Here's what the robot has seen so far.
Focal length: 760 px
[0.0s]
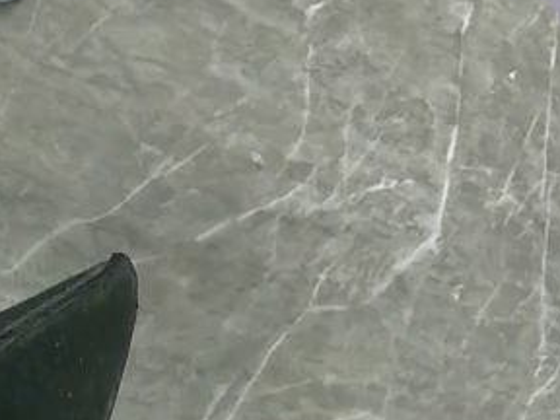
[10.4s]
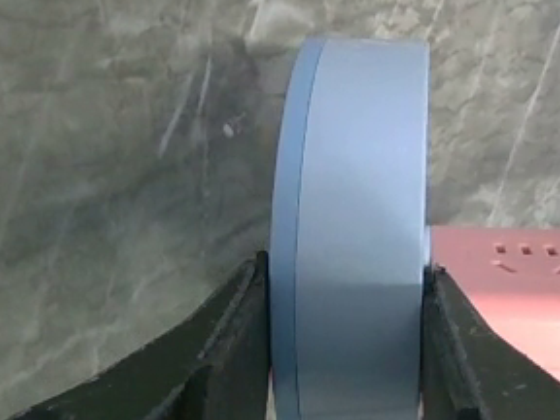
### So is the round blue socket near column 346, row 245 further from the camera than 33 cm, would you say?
Nope.

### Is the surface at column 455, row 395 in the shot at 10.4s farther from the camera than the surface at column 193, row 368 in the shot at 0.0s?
Nope.

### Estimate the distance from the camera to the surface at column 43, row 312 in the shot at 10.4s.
Around 20.9 cm.

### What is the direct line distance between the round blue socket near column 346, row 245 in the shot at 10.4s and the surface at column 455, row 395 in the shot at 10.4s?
Around 5.2 cm.

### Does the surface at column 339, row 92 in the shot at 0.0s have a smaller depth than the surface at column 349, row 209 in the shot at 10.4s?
Nope.

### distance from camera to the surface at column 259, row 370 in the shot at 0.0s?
Around 45.7 cm.

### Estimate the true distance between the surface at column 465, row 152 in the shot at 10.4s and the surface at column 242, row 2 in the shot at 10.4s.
Around 11.9 cm.

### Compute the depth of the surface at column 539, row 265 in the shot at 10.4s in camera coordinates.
Around 16.9 cm.

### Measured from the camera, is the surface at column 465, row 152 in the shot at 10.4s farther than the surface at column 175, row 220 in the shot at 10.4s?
Yep.

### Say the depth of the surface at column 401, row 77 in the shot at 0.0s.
Around 55.0 cm.

